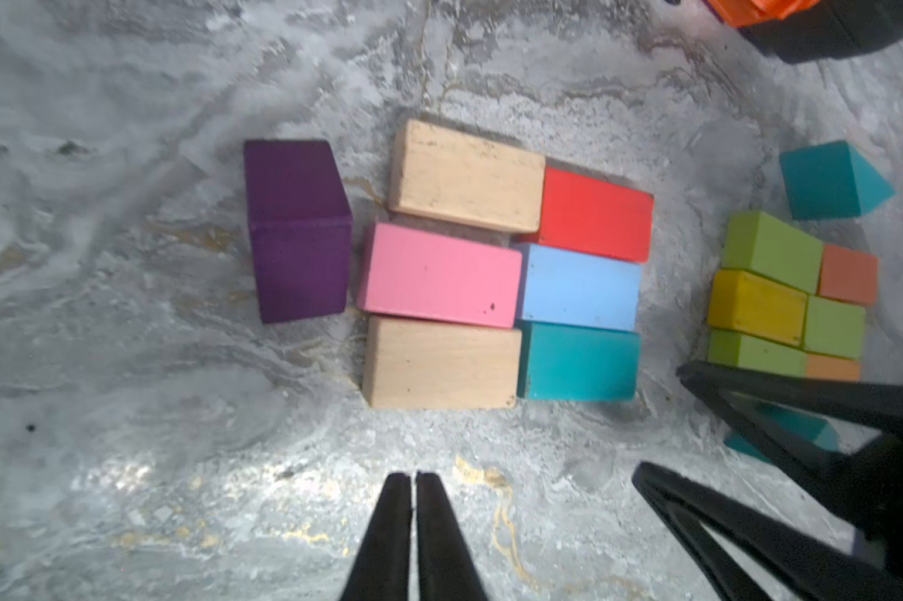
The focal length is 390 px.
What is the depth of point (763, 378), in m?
0.157
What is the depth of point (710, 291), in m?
0.214
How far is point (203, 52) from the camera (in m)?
0.128
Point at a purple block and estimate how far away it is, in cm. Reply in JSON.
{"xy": [301, 218], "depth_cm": 11.2}
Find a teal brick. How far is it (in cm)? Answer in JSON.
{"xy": [836, 186], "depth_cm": 21.4}
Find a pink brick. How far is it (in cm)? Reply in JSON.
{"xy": [433, 276], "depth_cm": 14.2}
